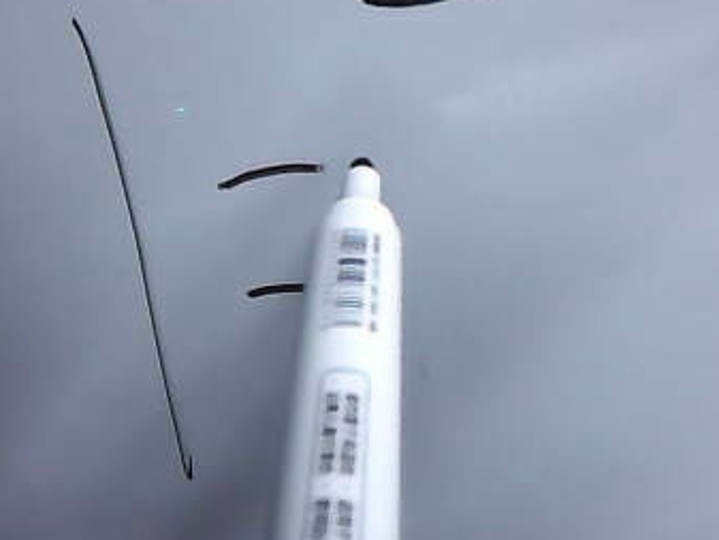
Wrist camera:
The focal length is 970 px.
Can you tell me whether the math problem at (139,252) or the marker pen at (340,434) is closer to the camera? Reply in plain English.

That's the marker pen.

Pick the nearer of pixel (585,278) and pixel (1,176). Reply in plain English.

It's pixel (585,278).

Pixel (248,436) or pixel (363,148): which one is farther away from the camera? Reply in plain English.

Pixel (248,436) is the more distant one.

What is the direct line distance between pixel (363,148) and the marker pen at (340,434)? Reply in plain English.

About 8.8 centimetres.

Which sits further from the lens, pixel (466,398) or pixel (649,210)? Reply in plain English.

Pixel (466,398).

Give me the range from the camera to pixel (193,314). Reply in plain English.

I'd estimate 23.9 centimetres.

